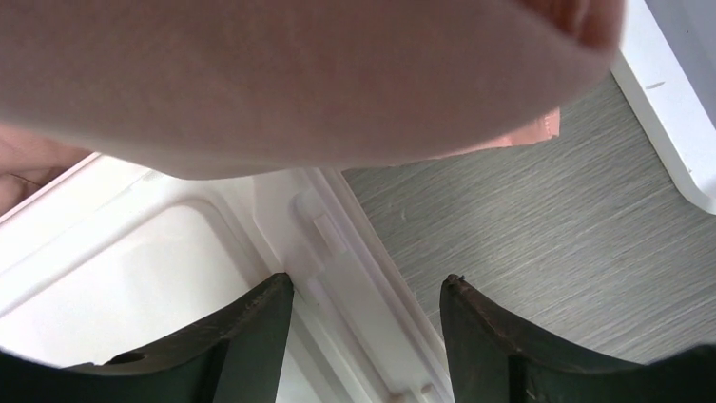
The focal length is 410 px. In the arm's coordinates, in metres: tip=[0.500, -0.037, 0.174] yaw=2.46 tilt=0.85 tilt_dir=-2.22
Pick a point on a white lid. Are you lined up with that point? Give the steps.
White lid: at (134, 247)
Where the gripper would land if it went straight down: (364, 281)
Gap right in the picture ≈ -0.097 m
Gap up in the picture ≈ 0.012 m
Picture right, in the arm's axes = (cos(yaw), sin(yaw)) = (cos(2.46), sin(2.46)) = (-0.777, 0.630)
Picture up, in the arm's axes = (-sin(yaw), cos(yaw)) = (-0.630, -0.777)
Move = gap right × picture right + gap up × picture up = -0.097 × (-0.777, 0.630) + 0.012 × (-0.630, -0.777) = (0.068, -0.070) m
New position = tip + move = (0.500, -0.037) + (0.068, -0.070) = (0.568, -0.107) m
Distance to move = √(0.068² + (-0.070)²) = 0.098 m
Lined up (within 0.02 m)? 0.098 ≥ 0.02, so no
